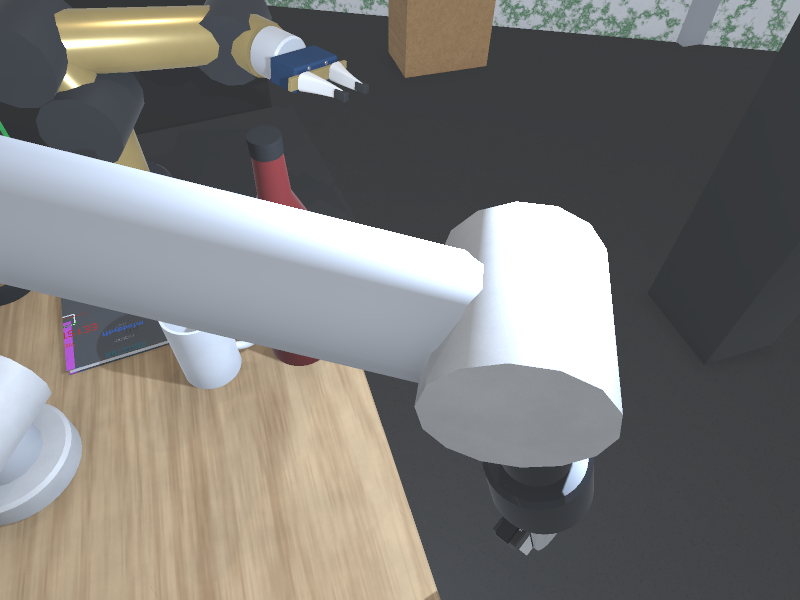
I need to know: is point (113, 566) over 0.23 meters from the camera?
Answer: yep
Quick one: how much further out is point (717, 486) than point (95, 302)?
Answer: Around 1.22 meters, I think.
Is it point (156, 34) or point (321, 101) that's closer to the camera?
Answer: Point (156, 34), it seems.
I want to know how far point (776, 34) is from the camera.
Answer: Estimated at 3.00 meters.
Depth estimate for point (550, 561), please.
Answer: Its depth is about 1.37 meters.
